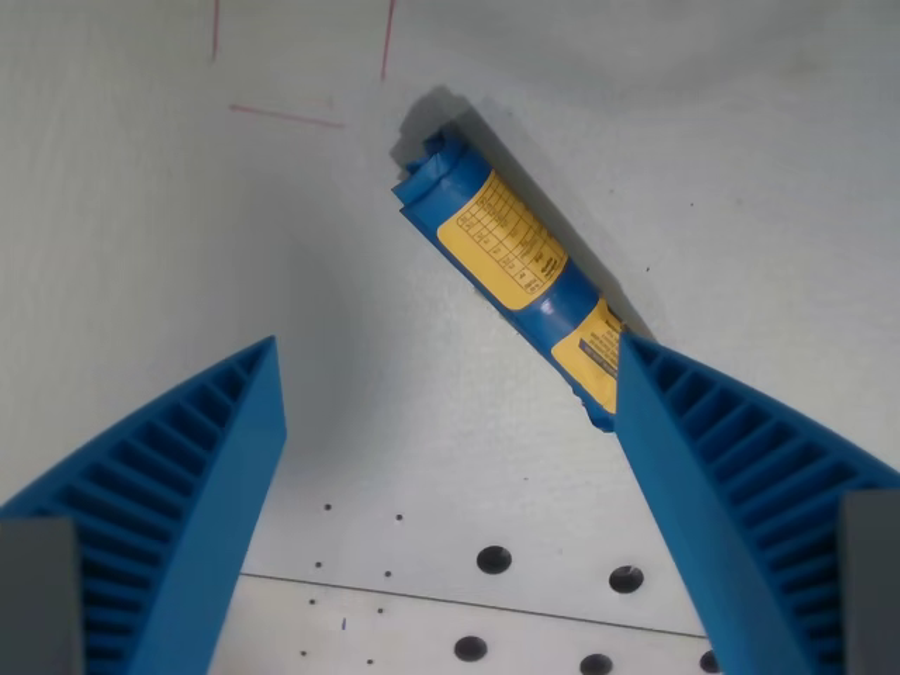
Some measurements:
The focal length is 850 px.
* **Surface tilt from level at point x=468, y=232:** 14°
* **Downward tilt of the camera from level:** 66°
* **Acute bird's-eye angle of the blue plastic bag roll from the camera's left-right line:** 49°
